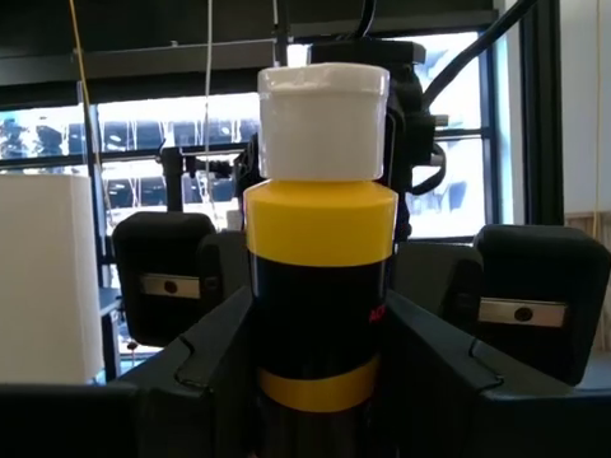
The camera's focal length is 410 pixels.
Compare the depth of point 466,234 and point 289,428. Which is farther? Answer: Point 466,234
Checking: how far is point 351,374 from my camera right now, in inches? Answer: Around 3.4 inches
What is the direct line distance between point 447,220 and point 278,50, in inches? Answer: Around 73.1 inches
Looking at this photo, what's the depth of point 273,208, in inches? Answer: Around 3.1 inches
